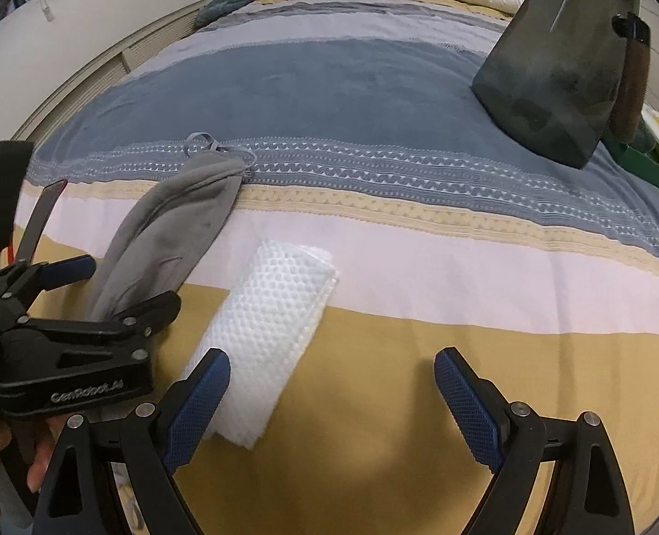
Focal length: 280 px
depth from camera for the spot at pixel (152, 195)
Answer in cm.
About 15.1 cm.
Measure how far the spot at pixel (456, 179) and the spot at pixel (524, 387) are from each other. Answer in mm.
About 140 mm.
